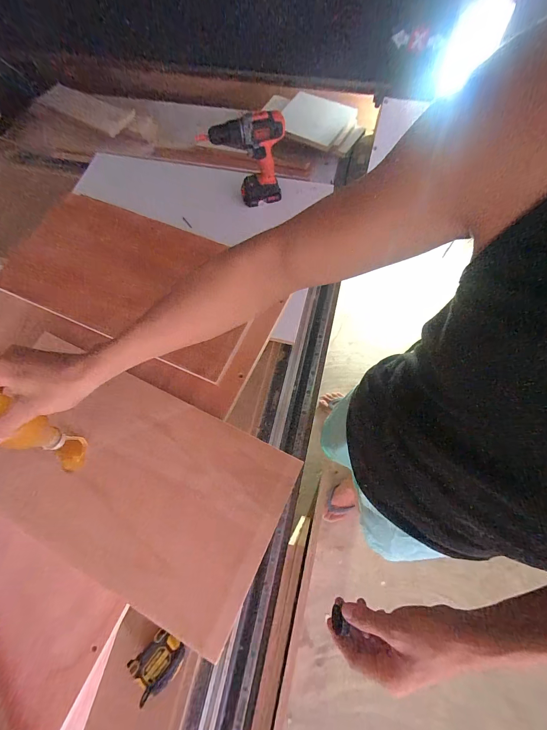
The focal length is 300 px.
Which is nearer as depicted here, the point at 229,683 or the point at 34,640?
the point at 34,640

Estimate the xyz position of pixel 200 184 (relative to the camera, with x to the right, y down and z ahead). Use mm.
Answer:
(-268, -663, 1081)

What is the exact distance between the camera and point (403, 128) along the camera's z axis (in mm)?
923

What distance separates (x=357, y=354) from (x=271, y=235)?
121.9cm

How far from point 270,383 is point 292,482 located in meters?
0.336

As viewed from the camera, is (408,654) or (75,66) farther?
(75,66)

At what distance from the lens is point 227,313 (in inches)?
14.56

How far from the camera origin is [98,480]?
19.18 inches

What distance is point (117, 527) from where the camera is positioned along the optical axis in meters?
0.457

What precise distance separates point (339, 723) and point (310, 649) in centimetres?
21.8

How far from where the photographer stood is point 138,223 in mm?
678

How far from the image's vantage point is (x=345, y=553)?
119.4 cm

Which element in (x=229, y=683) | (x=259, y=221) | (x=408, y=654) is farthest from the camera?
(x=259, y=221)

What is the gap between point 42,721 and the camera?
0.396m

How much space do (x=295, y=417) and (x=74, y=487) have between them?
50.2cm

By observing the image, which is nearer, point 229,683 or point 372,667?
point 372,667

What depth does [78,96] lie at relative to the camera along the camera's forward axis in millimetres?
1242

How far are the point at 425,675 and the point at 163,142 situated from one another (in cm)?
163.7

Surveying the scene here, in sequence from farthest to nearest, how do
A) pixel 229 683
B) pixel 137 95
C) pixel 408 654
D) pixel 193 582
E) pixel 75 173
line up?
pixel 137 95 > pixel 75 173 > pixel 229 683 > pixel 193 582 > pixel 408 654

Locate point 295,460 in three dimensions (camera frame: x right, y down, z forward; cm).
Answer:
(3.7, 15.4, 48.2)

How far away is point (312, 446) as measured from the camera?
4.358ft

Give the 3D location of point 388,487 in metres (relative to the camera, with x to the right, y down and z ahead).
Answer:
(0.170, 0.180, 0.439)

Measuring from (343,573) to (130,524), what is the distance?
1.038m
